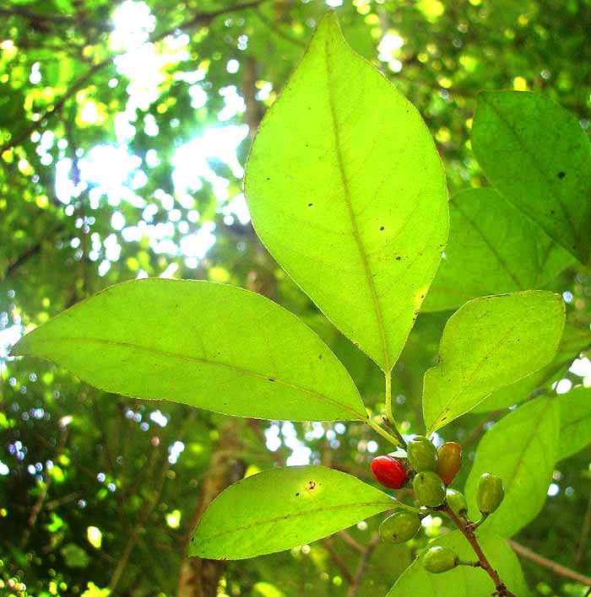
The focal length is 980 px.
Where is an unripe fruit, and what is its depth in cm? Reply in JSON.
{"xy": [449, 461], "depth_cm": 22.5}
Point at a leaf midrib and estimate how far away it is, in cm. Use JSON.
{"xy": [213, 363], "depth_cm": 22.6}
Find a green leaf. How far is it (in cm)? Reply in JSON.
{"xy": [351, 196], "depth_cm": 21.6}
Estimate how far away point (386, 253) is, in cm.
21.9
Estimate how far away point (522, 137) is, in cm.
25.7
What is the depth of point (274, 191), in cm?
21.7
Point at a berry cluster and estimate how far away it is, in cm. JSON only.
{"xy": [432, 494], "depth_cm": 21.2}
